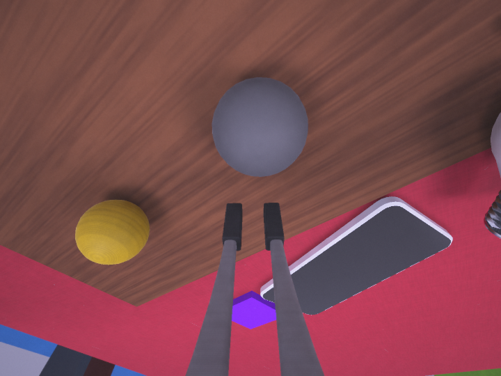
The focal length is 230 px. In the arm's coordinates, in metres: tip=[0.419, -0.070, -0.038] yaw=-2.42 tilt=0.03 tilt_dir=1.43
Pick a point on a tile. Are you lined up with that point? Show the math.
Tile: pixel (252, 310)
Going straight down, the gripper lands at: (253, 176)
Gap right in the image ≈ -0.001 m
Gap up in the image ≈ -0.168 m
Image right, in the arm's axes = (cos(yaw), sin(yaw)) = (cos(-2.42), sin(-2.42)) = (-0.751, -0.661)
Image up, in the arm's axes = (-sin(yaw), cos(yaw)) = (0.661, -0.751)
Move = gap right * image right + gap up * image up = -0.001 * (-0.751, -0.661) + (-0.168) * (0.661, -0.751) = (-0.110, 0.127) m
New position = tip + move = (0.419, -0.070) + (-0.110, 0.127) = (0.309, 0.057) m
Length of the move = sqrt((-0.110)^2 + 0.127^2) = 0.168 m
Lined up (within 0.02 m)? 0.168 >= 0.02, so no
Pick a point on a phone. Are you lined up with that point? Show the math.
Phone: pixel (363, 254)
Going straight down, the gripper lands at: (253, 176)
Gap right in the image ≈ 0.083 m
Gap up in the image ≈ -0.068 m
Image right, in the arm's axes = (cos(yaw), sin(yaw)) = (cos(-2.42), sin(-2.42)) = (-0.751, -0.661)
Image up, in the arm's axes = (-sin(yaw), cos(yaw)) = (0.661, -0.751)
Move = gap right * image right + gap up * image up = 0.083 * (-0.751, -0.661) + (-0.068) * (0.661, -0.751) = (-0.107, -0.004) m
New position = tip + move = (0.419, -0.070) + (-0.107, -0.004) = (0.312, -0.074) m
Length of the move = sqrt((-0.107)^2 + (-0.004)^2) = 0.107 m
Lined up (within 0.02 m)? 0.107 >= 0.02, so no
